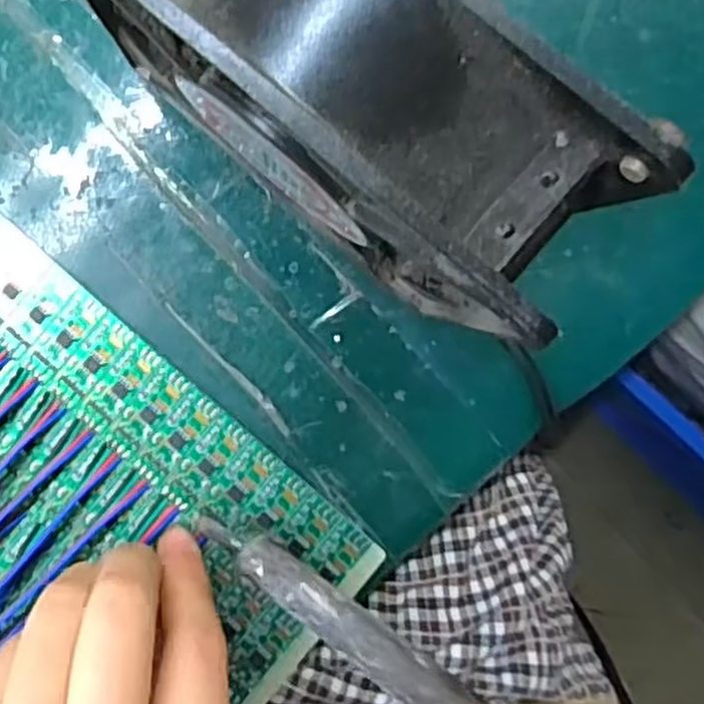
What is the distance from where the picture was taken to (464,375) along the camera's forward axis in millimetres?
250

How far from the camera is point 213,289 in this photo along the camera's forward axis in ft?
0.78

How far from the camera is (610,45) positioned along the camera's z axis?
24.3 cm

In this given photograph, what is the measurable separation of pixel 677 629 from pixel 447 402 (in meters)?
0.98

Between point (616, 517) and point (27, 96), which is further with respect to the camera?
point (616, 517)

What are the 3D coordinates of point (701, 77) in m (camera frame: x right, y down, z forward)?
(0.109, -0.090, 0.248)

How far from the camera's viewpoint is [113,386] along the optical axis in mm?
237

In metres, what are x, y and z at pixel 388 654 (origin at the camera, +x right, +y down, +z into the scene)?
(0.006, 0.071, 0.209)

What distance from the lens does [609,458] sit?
1.05 m

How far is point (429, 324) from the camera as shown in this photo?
0.808 ft

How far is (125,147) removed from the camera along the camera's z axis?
229mm

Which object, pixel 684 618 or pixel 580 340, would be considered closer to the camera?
pixel 580 340

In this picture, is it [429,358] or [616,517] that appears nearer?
[429,358]

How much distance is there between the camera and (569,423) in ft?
3.40

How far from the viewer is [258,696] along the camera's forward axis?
253mm

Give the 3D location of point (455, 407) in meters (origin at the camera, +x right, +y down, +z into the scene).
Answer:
(0.029, 0.014, 0.251)

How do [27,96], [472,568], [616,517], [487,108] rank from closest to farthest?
[487,108] < [27,96] < [472,568] < [616,517]

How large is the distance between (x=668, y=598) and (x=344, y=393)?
0.97 metres

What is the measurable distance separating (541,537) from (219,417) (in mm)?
211

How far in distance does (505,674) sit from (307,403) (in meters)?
0.18

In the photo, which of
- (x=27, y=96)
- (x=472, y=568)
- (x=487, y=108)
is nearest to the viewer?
(x=487, y=108)

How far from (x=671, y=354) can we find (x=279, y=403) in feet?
2.07

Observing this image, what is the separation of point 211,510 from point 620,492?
906 millimetres
